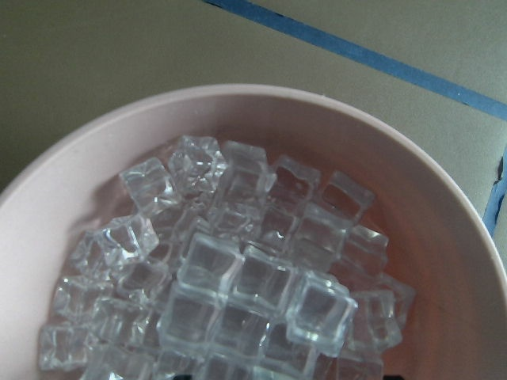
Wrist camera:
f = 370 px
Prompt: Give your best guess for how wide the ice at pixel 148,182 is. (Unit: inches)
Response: Roughly 0.8 inches

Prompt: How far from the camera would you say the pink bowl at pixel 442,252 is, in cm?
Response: Roughly 15.4 centimetres

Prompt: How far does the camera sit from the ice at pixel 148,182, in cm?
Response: Roughly 16.2 centimetres

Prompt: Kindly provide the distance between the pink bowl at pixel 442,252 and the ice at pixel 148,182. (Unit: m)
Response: Roughly 0.130 metres

